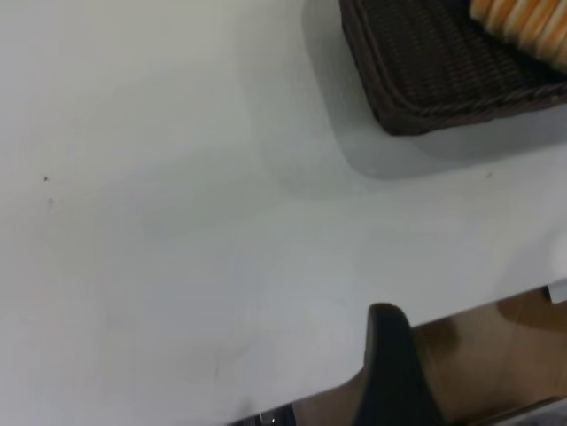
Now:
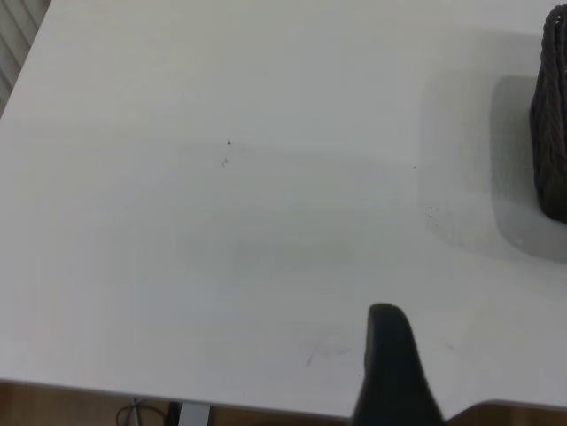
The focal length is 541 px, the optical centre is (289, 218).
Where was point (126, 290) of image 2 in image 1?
out of view
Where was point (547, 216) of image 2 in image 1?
[390, 135]
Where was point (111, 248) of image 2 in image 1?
out of view
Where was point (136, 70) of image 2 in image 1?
out of view
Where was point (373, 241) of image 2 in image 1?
[238, 222]
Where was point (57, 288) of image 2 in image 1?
out of view
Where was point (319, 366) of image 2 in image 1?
[228, 370]
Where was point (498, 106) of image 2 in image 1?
[312, 33]
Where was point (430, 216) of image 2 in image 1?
[284, 175]
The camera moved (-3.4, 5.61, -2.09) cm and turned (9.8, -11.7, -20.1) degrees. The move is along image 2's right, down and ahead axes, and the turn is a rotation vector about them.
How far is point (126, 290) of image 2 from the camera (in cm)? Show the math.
Same point in image 1: out of view, so can't triangulate
Estimated depth ≈ 41.0 cm
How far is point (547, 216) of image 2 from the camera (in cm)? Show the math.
Same point in image 1: (390, 135)
Lens distortion: small
Without the rotation = (390, 135) rotated by (-9.8, 11.7, 20.1) degrees = (515, 286)
Parallax in y = 286 - 216 = 70 px
Pixels from centre = 286 - 218 = 68 px
Depth = (focal length × move down - pixels from centre × move ahead) / parallax = (541 × 5.61 - 68 × (-2.09)) / 70 = (3035.01 - (-142.12)) / 70 = 3177.13 / 70 = 45.4 cm
